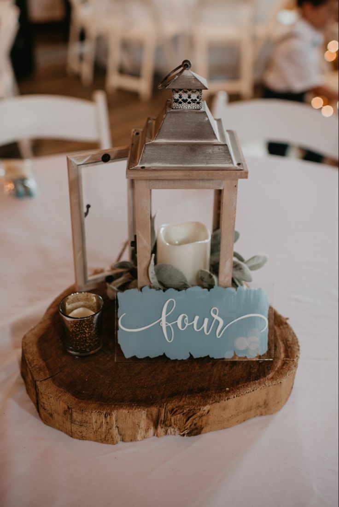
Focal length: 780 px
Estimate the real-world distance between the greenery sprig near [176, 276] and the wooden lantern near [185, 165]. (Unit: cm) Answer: roughly 17 centimetres
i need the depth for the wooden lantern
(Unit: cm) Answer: roughly 96 centimetres
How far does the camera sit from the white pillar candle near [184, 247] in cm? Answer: roughly 105 centimetres
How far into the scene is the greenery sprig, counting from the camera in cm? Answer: roughly 105 centimetres
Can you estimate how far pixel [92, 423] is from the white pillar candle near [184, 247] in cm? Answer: roughly 26 centimetres
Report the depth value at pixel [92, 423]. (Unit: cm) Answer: roughly 99 centimetres
